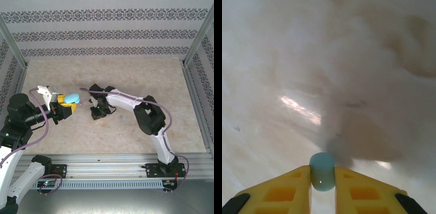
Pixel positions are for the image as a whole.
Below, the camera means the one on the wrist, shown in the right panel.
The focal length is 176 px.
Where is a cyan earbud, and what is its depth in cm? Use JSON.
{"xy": [322, 170], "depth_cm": 8.8}
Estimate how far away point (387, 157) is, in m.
0.095
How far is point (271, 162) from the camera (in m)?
0.124
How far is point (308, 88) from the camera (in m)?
0.095
